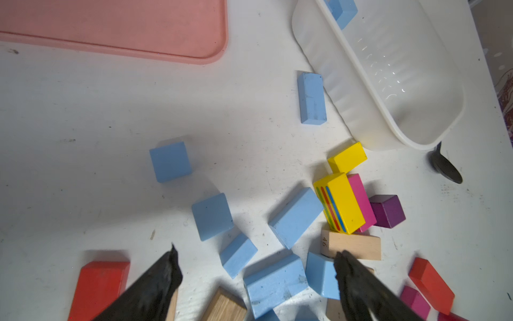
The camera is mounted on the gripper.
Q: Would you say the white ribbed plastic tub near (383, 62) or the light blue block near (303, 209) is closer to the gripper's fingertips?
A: the light blue block
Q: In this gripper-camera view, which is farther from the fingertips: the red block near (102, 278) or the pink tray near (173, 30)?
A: the pink tray
